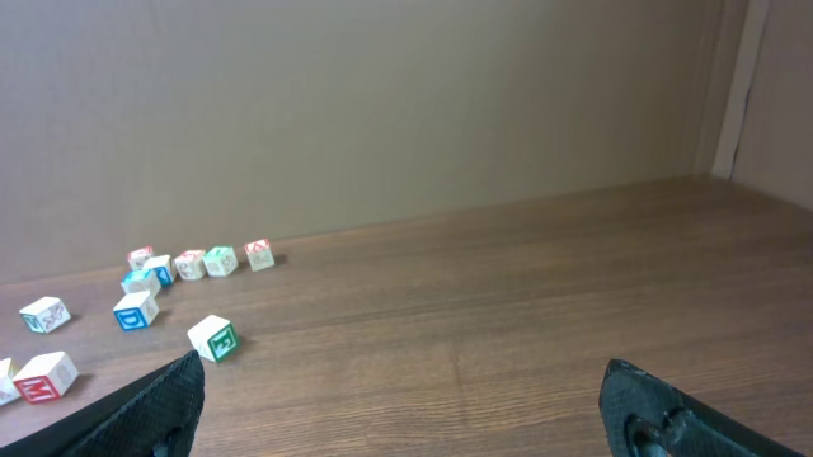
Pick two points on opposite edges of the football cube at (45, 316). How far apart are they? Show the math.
Real span ≈ 3.7 cm
Edge pixels: (37, 301), (53, 329)
Span in pixels = √((53 − 37)² + (329 − 301)²) = 32 px
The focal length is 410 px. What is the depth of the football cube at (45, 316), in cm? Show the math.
Distance from the camera = focal length × real span ÷ span in pixels = 410 × 3.7 ÷ 32 = 47.4 cm
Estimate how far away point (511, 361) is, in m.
0.350
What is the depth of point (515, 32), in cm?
55.8
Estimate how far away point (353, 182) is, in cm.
61.8
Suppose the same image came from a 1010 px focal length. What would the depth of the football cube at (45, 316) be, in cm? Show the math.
Distance from the camera = focal length × real span ÷ span in pixels = 1010 × 3.7 ÷ 32 = 116.8 cm
